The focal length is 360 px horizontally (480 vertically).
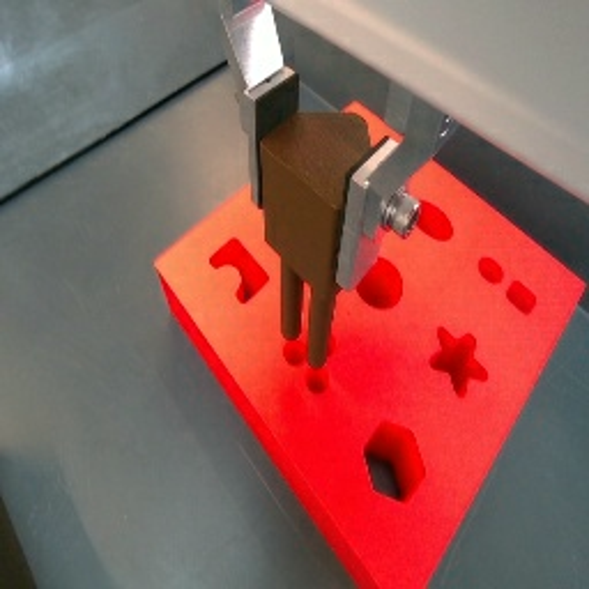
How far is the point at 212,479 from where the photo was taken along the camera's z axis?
247mm

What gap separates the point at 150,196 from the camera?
0.358 metres

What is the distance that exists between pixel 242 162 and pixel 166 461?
0.238 metres

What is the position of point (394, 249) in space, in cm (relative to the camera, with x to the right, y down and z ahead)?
(8.1, -2.7, 27.4)

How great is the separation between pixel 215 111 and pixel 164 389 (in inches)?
10.21

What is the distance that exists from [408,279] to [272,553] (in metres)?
0.168

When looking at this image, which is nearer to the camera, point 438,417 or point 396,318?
point 438,417

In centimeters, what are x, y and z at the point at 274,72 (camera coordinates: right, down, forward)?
(-0.5, -6.1, 13.0)

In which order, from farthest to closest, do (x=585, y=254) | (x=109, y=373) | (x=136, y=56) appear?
1. (x=136, y=56)
2. (x=585, y=254)
3. (x=109, y=373)

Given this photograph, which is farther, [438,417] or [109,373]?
[109,373]

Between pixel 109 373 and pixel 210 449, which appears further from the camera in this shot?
pixel 109 373

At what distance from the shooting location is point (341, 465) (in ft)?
0.674

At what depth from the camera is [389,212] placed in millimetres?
105

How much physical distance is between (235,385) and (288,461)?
49mm

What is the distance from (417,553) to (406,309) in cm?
11.5

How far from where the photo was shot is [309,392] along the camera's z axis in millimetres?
225

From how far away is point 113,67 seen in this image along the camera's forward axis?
1.279 feet

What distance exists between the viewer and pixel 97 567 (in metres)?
0.223

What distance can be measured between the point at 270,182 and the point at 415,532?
158 millimetres

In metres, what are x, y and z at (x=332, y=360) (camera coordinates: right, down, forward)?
(0.029, 0.031, 0.234)

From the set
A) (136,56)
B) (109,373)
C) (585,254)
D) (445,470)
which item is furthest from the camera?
(136,56)

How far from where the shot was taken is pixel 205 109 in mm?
420

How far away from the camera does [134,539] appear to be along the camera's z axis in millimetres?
230
